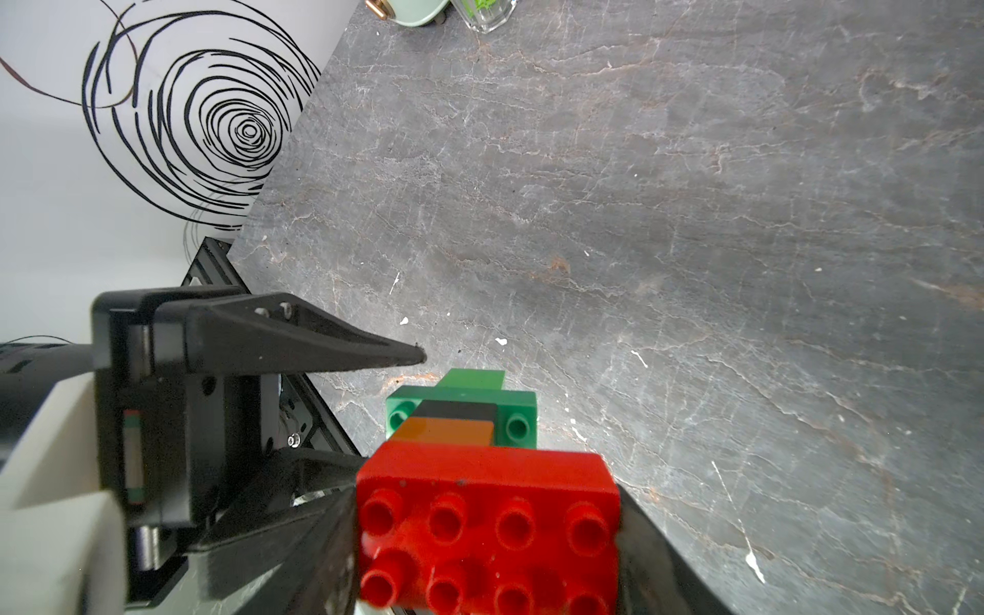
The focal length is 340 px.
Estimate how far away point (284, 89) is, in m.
0.557
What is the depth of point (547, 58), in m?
0.347
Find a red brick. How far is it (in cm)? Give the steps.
Position in the image: (487, 527)
Edges: (360, 525), (613, 535)
Apparent size = sqrt((613 - 360)^2 + (535 - 525)^2) = 253 px
Physical size ≈ 5.1 cm
Distance from the camera = focal length * physical size / apparent size = 340 * 5.1 / 253 = 6.9 cm
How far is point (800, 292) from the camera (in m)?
0.229
